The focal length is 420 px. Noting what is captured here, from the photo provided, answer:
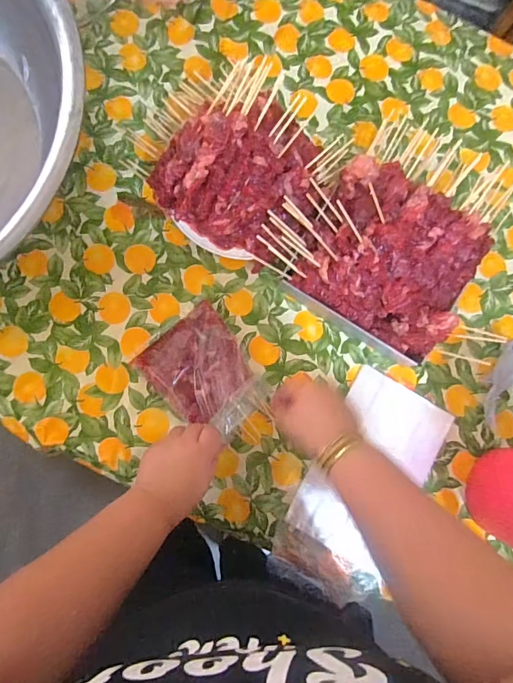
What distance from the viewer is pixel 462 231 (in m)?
0.608

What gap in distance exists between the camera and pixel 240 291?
0.639m

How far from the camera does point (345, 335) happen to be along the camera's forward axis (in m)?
0.660

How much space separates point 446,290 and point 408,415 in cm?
19.2

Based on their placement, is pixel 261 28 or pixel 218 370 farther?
pixel 261 28

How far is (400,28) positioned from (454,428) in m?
0.669

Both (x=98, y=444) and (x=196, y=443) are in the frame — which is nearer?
(x=196, y=443)

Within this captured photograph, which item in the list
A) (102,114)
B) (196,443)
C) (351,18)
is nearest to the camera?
(196,443)

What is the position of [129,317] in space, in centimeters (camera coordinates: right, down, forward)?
(-18.8, -3.6, 60.9)

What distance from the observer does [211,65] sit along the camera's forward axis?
671mm

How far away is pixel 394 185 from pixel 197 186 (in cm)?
27.0

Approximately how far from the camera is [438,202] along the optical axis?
599mm

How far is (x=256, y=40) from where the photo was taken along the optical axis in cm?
69.2

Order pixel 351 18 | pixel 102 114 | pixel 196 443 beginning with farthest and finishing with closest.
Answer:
pixel 351 18
pixel 102 114
pixel 196 443

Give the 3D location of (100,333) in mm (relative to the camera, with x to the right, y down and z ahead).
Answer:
(-229, -11, 599)

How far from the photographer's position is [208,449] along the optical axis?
51.5 cm

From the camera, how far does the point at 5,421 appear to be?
0.565m

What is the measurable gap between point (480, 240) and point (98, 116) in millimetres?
599

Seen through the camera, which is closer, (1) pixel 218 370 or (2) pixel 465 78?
(1) pixel 218 370

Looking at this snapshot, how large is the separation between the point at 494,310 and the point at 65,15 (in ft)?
2.390

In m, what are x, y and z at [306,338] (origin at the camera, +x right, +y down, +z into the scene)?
(0.073, -0.005, 0.647)

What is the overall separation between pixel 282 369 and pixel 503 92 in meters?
0.606

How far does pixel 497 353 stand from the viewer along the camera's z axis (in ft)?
2.229
